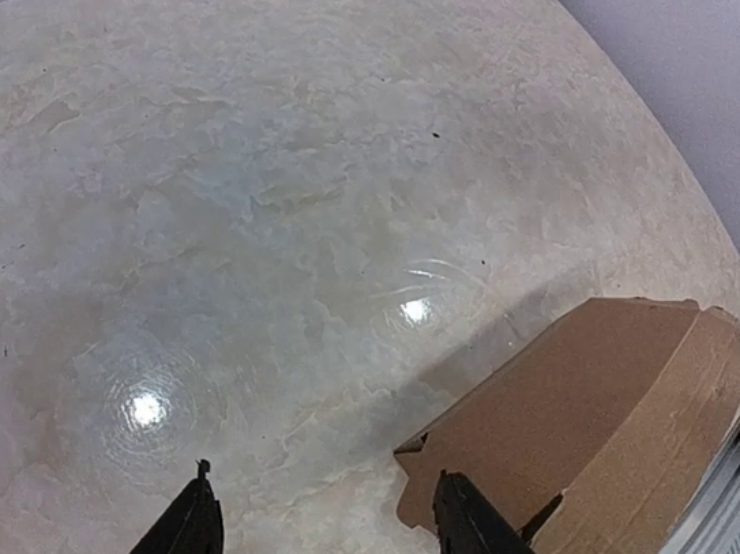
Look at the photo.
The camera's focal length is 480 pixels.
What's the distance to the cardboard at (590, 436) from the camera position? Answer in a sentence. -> From the viewpoint of this photo, the cardboard at (590, 436) is 0.189m away.
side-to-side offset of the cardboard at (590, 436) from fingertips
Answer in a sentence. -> Lining my fingers up with the cardboard at (590, 436) takes a sideways move of 0.124m to the right.
